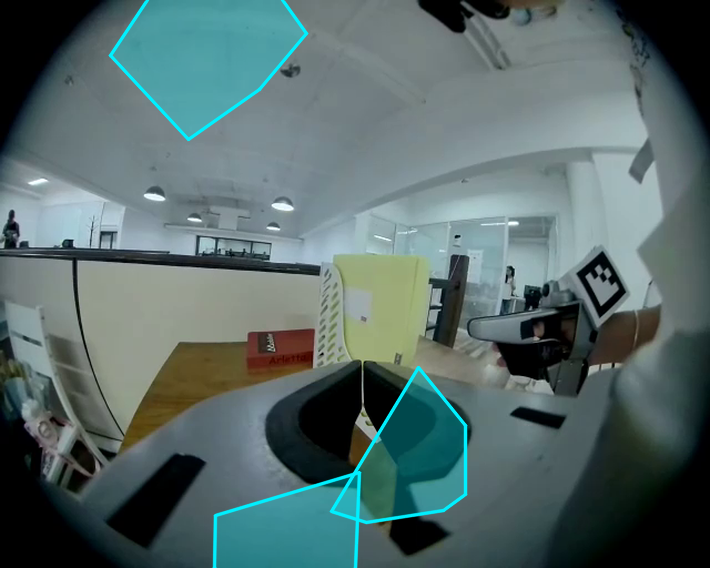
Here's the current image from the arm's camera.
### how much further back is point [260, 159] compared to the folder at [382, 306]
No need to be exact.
Just about 2.7 m.

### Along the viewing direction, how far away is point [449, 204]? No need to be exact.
3.3 m or so.

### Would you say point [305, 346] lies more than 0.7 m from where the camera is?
no

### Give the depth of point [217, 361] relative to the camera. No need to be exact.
It's 0.4 m away.

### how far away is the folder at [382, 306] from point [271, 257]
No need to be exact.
Roughly 6.0 m in a straight line.

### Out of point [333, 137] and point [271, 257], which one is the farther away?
Point [271, 257] is farther.

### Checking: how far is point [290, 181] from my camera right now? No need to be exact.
Looks like 3.9 m.

